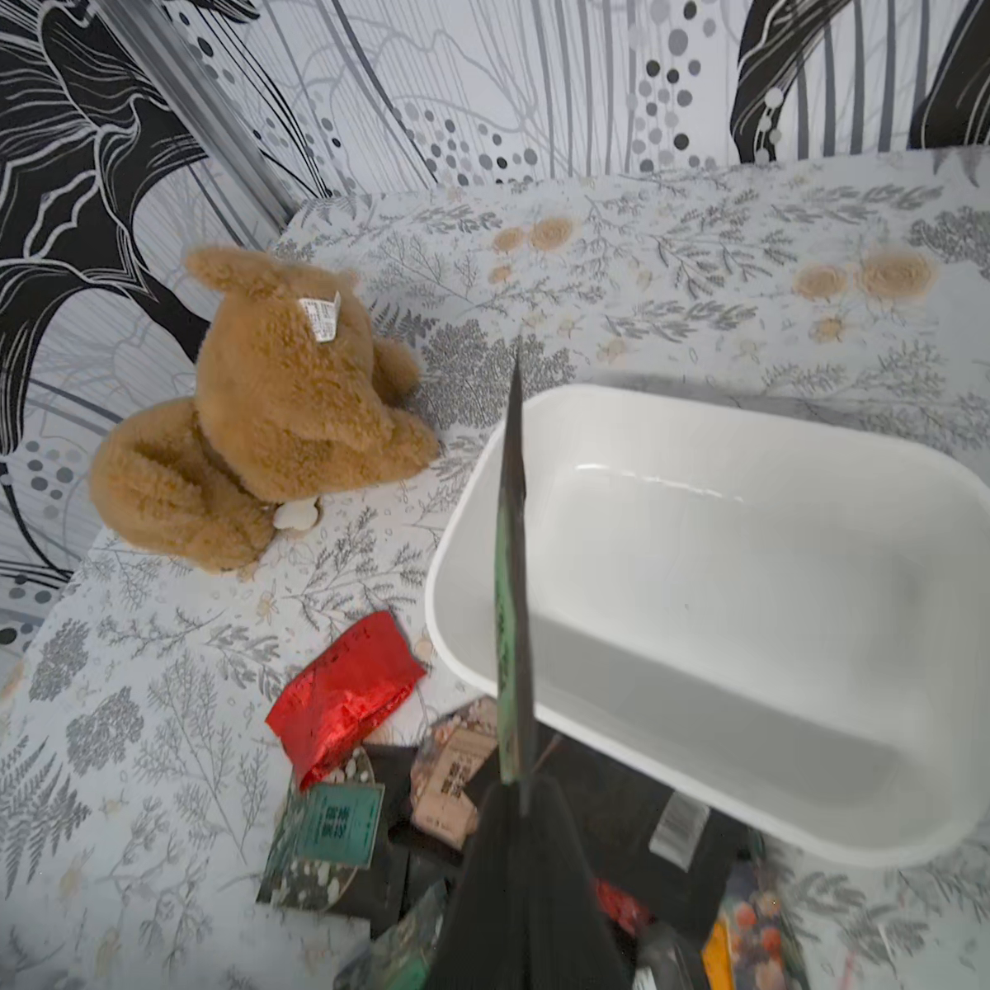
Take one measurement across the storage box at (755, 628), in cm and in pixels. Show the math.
Physical span ≈ 16.3 cm
Edge pixels: (726, 812), (790, 418)
Span in pixels = √((790 - 726)² + (812 - 418)²) = 399 px
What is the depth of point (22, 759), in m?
0.417
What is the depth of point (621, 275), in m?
0.431
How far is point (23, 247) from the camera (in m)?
0.481
